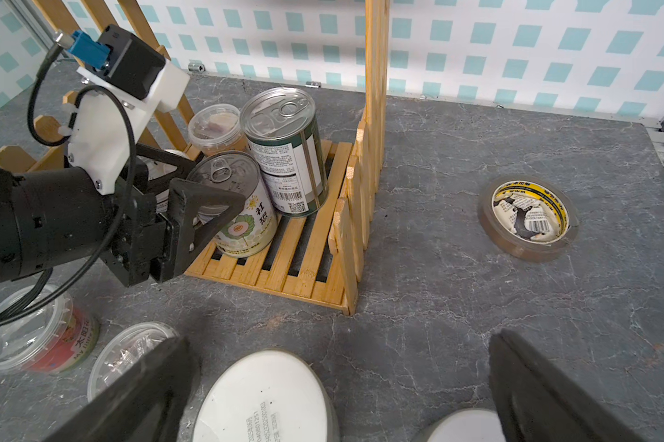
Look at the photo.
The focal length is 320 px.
The TCP must translate sideways to align with the tape roll near <520, 202>, by 21.7 cm to the right.
From the fingertips, the distance to the white-lidded jar near <216, 129> comes to 36.0 cm.
